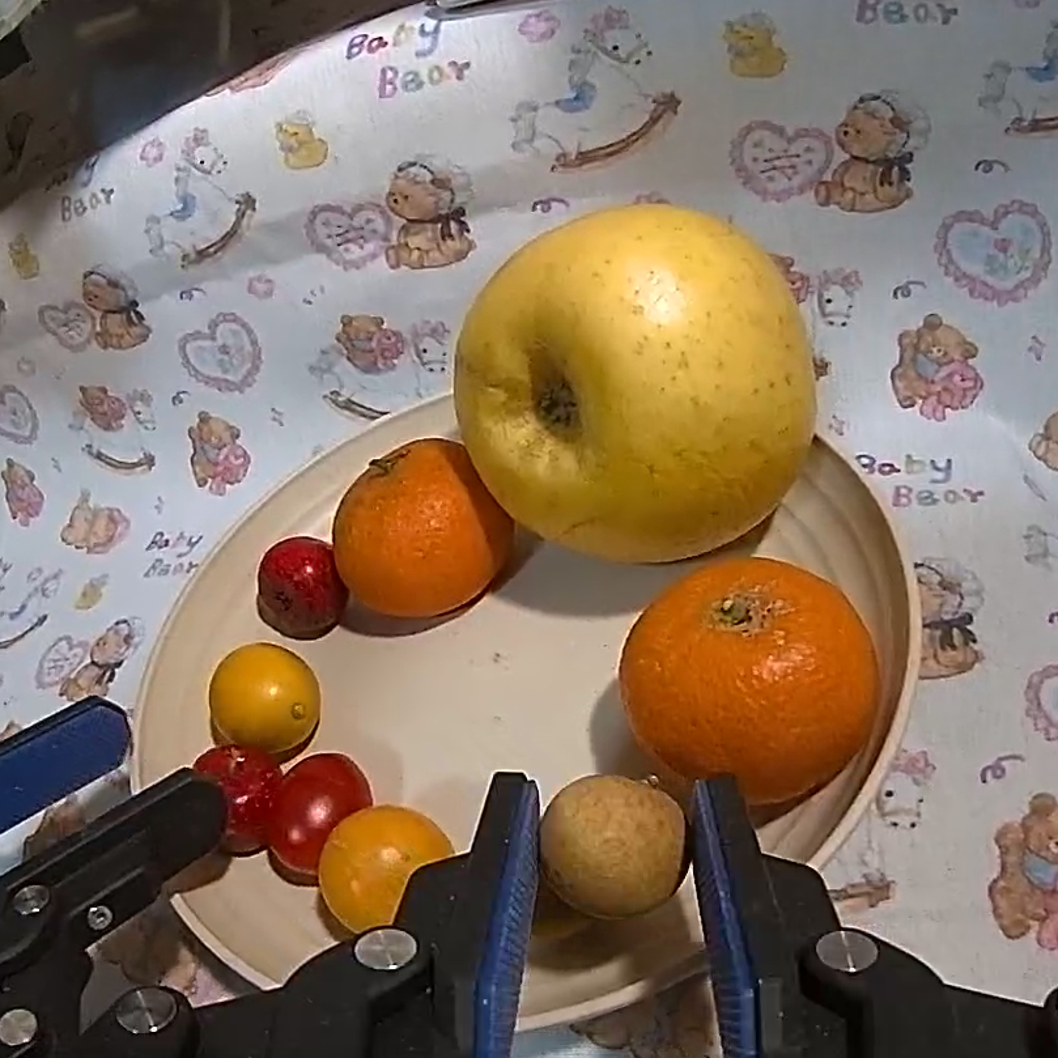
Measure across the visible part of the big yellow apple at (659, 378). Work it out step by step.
Physical size ~ 8.1 cm
Edges: (462, 436), (805, 336)
Size in the image = sqrt((805 - 462)**2 + (436 - 336)**2) = 357 px
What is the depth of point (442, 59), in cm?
18.2
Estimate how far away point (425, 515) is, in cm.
19.3
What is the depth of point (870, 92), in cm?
17.9
